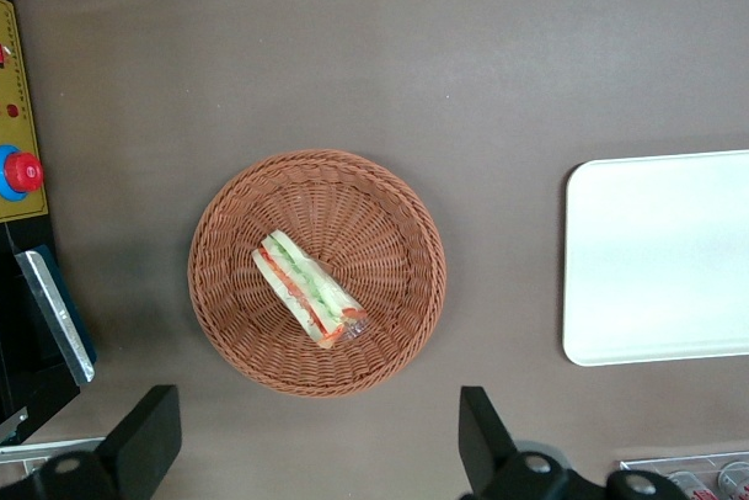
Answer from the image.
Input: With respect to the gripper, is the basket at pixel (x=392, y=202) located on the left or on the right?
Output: right
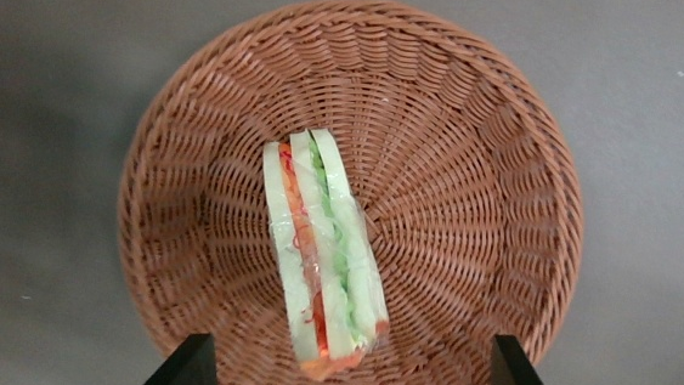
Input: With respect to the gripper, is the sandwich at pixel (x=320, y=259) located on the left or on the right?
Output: left
